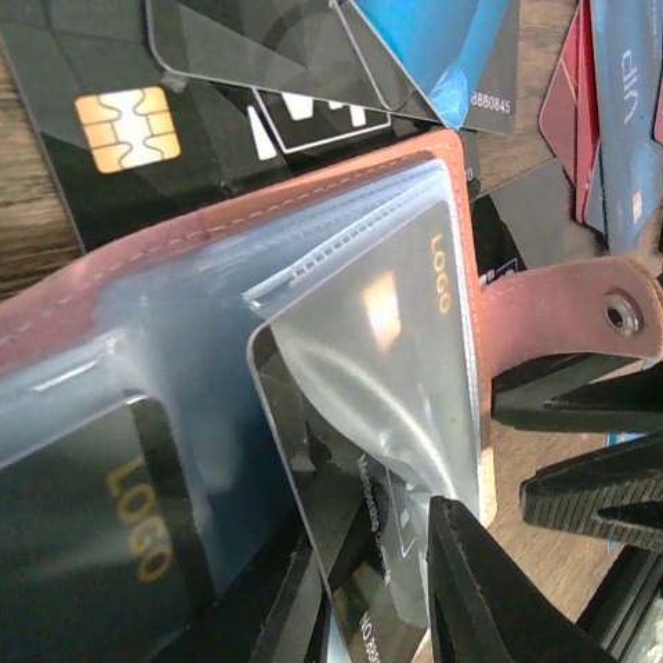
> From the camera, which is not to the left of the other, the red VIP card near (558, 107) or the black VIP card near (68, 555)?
The red VIP card.
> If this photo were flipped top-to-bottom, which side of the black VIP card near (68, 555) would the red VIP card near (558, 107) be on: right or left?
Right.
